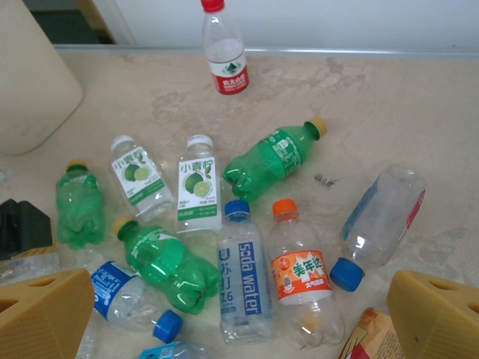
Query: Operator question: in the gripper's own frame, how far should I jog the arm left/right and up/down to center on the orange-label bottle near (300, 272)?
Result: right: 6.0cm, down: 14.6cm
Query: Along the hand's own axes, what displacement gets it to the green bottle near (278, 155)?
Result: right: 4.9cm, down: 7.3cm, forward: 28.5cm
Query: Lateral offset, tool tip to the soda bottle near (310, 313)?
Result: right: 6.7cm
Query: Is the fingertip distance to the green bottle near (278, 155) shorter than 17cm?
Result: no
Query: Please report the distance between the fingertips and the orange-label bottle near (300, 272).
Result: about 22.0cm
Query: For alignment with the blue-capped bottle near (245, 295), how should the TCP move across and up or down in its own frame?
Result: right: 0.5cm, down: 16.5cm
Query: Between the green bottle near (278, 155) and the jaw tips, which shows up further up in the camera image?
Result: the green bottle near (278, 155)
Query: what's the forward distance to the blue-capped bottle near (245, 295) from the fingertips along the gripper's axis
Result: about 14.2cm
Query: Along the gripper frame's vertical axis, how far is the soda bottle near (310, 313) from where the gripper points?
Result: down: 17.1cm
